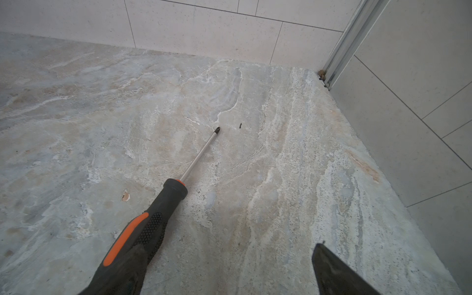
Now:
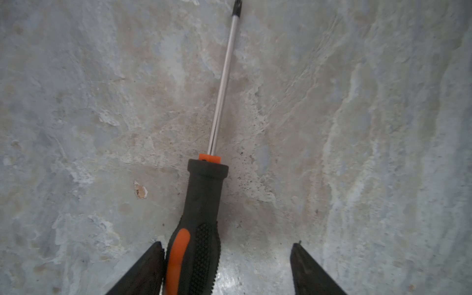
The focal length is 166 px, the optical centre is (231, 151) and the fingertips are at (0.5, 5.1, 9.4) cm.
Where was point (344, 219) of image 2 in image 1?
[257, 256]
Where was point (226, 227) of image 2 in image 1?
[171, 237]
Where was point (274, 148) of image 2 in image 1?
[219, 195]
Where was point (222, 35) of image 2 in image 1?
[206, 137]
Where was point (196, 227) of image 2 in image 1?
[154, 212]
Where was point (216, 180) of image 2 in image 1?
[178, 193]
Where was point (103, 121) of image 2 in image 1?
[127, 154]
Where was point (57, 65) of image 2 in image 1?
[119, 126]
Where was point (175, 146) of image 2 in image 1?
[160, 177]
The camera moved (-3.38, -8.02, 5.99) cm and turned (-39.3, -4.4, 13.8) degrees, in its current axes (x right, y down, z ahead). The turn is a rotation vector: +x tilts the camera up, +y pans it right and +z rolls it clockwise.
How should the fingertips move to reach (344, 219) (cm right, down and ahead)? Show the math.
Same point in image 1: (257, 256)
Lens distortion: small
With the camera's turn undone = (257, 256) rotated by (39.3, 4.4, -13.8) degrees = (274, 123)
Disparity in y = 123 - 219 = -96 px
Pixels from centre = 123 - 151 = -28 px
Depth = (focal length * move down - pixels from centre * move ahead) / disparity = (166 * (-8.02) - (-28) * 5.99) / (-96) = (-1331.32 - (-167.72)) / (-96) = -1163.6 / (-96) = 12.1 cm
Right of the camera ≈ 8.3 cm
Down from the camera ≈ 4.6 cm
Offset = (right, down, depth) - fingertips = (8.3, 4.6, 12.1) - (0.5, 5.1, 9.4) = (7.8, -0.5, 2.7) cm
Between the fingers? no
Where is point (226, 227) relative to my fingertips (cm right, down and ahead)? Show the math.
Same point in image 1: (171, 237)
Lens distortion: small
With the camera's turn undone = (171, 237) rotated by (39.3, 4.4, -13.8) degrees = (197, 125)
Disparity in y = 125 - 227 = -102 px
Pixels from centre = 125 - 151 = -26 px
Depth = (focal length * move down - pixels from centre * move ahead) / disparity = (166 * (-8.02) - (-26) * 5.99) / (-102) = (-1331.32 - (-155.74)) / (-102) = -1175.58 / (-102) = 11.5 cm
Right of the camera ≈ -0.4 cm
Down from the camera ≈ 4.9 cm
Offset = (right, down, depth) - fingertips = (-0.4, 4.9, 11.5) - (0.5, 5.1, 9.4) = (-0.9, -0.2, 2.1) cm
Between the fingers? no
